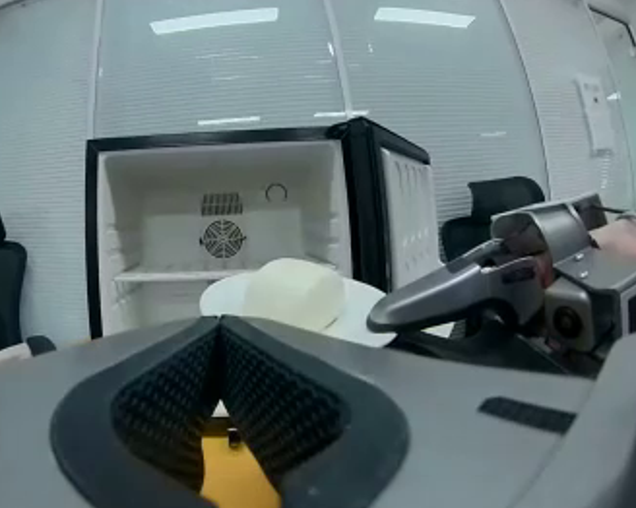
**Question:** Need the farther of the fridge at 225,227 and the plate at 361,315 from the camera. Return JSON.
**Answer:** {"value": "fridge"}

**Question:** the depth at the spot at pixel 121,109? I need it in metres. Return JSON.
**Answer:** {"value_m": 0.855}

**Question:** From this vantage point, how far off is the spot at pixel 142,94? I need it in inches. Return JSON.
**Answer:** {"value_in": 34.2}

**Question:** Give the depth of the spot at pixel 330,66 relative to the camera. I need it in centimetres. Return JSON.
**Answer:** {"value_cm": 103.6}

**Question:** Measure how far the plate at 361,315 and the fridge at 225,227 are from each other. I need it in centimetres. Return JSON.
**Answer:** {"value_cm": 41.5}

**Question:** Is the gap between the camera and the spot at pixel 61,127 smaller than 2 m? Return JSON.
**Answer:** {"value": true}

